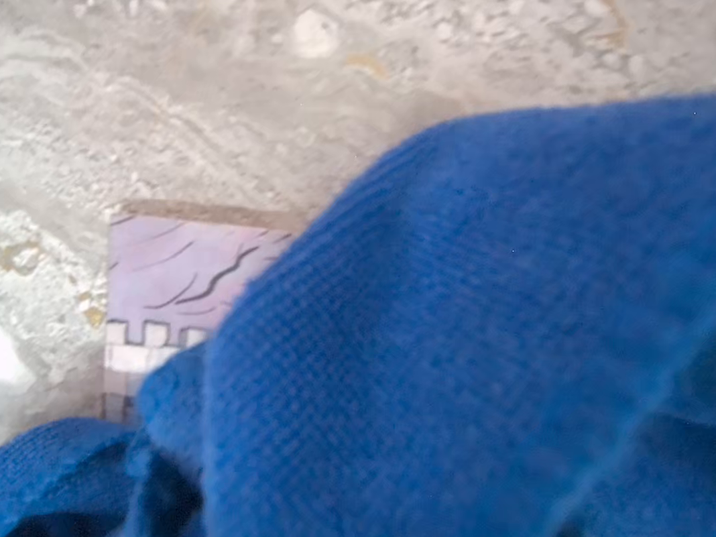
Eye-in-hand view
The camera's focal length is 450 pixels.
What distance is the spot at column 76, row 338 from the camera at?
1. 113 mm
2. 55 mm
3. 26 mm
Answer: 1. 113 mm
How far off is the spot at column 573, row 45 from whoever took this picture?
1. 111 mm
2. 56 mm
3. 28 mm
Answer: 1. 111 mm
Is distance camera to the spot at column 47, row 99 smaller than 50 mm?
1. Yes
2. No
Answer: 2. No
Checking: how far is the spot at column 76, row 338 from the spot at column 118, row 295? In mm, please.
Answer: 18 mm
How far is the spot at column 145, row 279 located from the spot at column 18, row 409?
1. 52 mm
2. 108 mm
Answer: 1. 52 mm
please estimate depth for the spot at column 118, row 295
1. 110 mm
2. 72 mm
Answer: 1. 110 mm
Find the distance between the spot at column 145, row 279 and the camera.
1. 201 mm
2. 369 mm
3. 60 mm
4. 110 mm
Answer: 4. 110 mm
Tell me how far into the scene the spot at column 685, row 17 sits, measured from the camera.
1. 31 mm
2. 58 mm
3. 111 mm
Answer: 3. 111 mm
